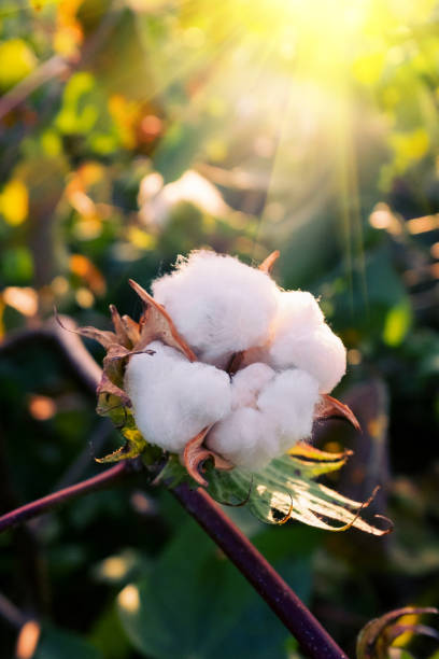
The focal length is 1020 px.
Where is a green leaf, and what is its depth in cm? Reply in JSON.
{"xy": [292, 493], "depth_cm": 32.1}
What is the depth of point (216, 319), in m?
0.31
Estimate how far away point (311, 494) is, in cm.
32.3
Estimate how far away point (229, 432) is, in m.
0.30
